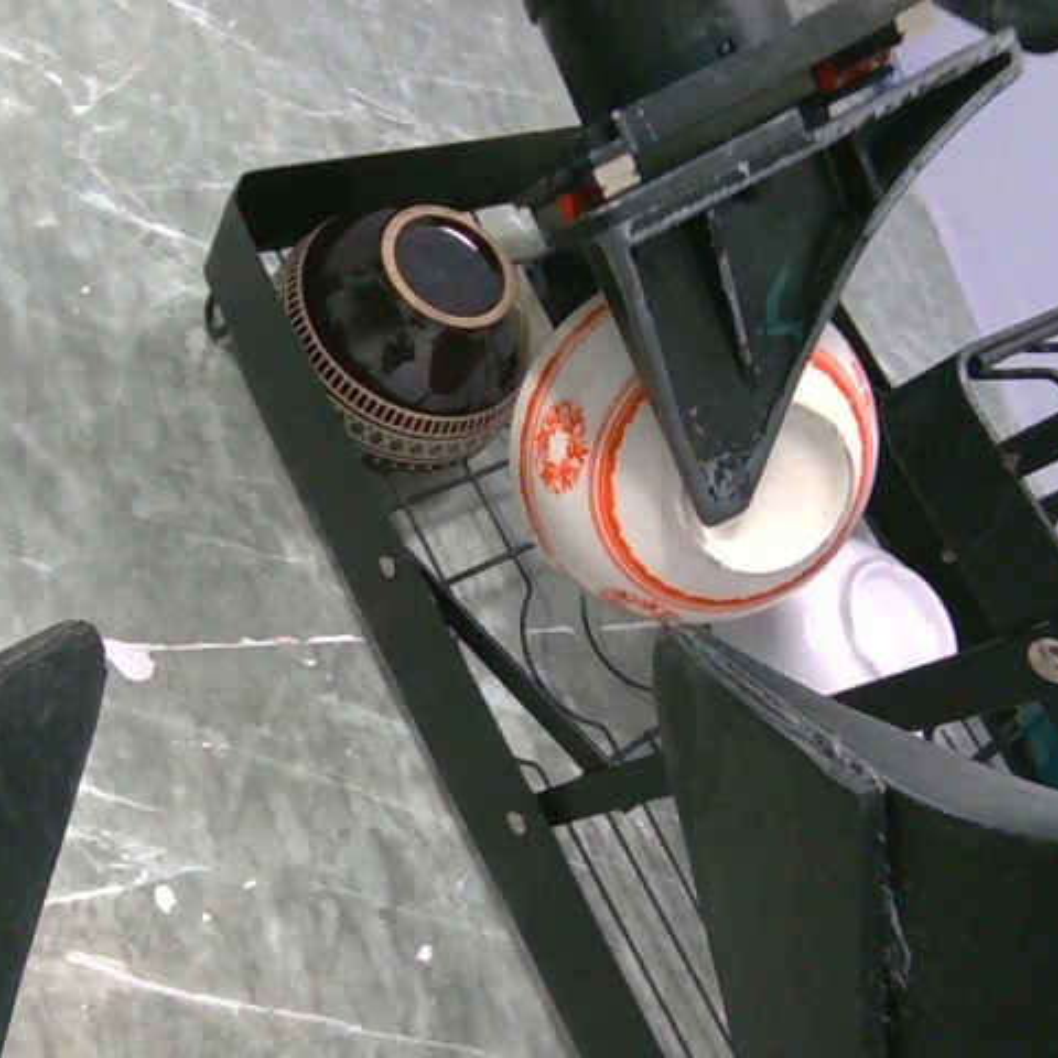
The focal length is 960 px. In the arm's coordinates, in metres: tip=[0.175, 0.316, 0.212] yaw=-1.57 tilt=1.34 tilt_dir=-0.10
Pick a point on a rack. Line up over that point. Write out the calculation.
Rack: at (574, 750)
Spot straight below the gripper: (156, 823)
Offset right in the picture ≈ 0.109 m
Offset up in the picture ≈ 0.017 m
Picture right, in the arm's axes = (cos(yaw), sin(yaw)) = (cos(-1.57), sin(-1.57)) = (0.001, -1.000)
Picture up, in the arm's axes = (-sin(yaw), cos(yaw)) = (1.000, 0.001)
Move = offset right × picture right + offset up × picture up = 0.109 × (0.001, -1.000) + 0.017 × (1.000, 0.001) = (0.017, -0.109) m
Target = tip + move = (0.175, 0.316) + (0.017, -0.109) = (0.192, 0.207) m
Distance to move = √(0.017² + (-0.109)²) = 0.110 m
Already lined up (within 0.02 m)? 0.110 ≥ 0.02, so no
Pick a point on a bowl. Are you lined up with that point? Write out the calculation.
Bowl: at (400, 281)
Spot straight below the gripper: (156, 823)
Offset right in the picture ≈ 0.049 m
Offset up in the picture ≈ 0.177 m
Picture right, in the arm's axes = (cos(yaw), sin(yaw)) = (cos(-1.57), sin(-1.57)) = (0.001, -1.000)
Picture up, in the arm's axes = (-sin(yaw), cos(yaw)) = (1.000, 0.001)
Move = offset right × picture right + offset up × picture up = 0.049 × (0.001, -1.000) + 0.177 × (1.000, 0.001) = (0.177, -0.049) m
Target = tip + move = (0.175, 0.316) + (0.177, -0.049) = (0.352, 0.267) m
Distance to move = √(0.177² + (-0.049)²) = 0.184 m
Lined up (within 0.02 m)? 0.184 ≥ 0.02, so no
